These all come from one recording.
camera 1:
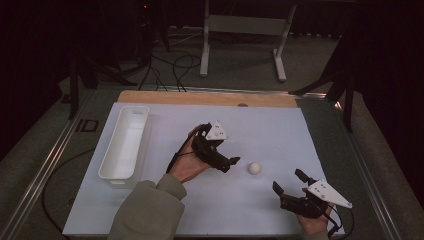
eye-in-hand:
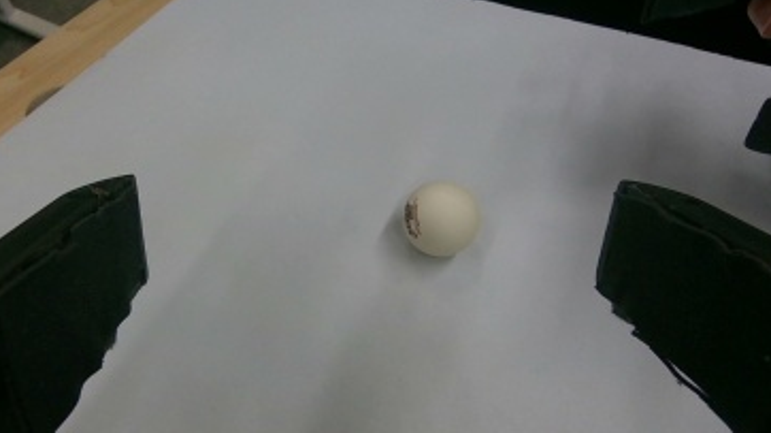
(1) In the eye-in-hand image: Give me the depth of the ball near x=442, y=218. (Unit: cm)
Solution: 23.0 cm.
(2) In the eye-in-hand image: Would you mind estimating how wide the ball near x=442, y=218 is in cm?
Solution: 3.9 cm.
